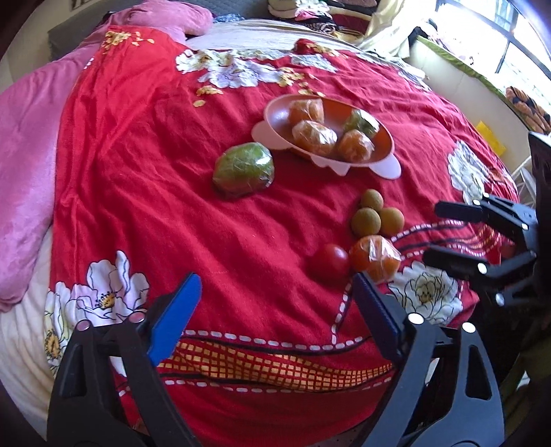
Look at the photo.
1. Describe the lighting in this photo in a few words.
Bright, with daylight from a window
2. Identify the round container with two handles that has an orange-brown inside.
It is a bowl holding several wrapped, round items.
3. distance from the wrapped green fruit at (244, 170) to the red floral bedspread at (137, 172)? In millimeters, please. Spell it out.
One hundred eighteen millimetres.
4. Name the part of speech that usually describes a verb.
An adverb usually describes a verb.
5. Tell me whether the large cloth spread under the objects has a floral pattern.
Yes, the cloth has flowers on it.
